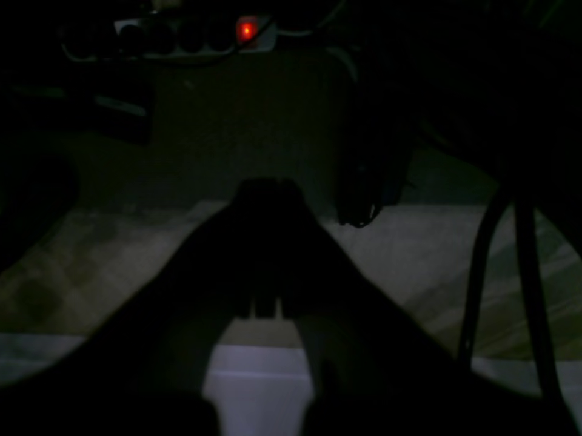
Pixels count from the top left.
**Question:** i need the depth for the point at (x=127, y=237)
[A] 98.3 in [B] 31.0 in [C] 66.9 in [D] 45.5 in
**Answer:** [B]

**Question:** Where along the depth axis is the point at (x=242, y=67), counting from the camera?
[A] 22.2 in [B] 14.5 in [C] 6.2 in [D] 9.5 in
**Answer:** [A]

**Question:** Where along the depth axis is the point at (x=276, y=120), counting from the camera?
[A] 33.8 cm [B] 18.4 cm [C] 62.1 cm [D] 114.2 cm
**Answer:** [C]

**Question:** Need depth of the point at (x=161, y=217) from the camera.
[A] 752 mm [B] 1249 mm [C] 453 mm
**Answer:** [A]

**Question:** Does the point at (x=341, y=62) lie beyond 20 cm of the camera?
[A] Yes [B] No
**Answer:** [A]

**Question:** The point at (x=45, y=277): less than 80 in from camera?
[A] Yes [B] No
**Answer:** [A]

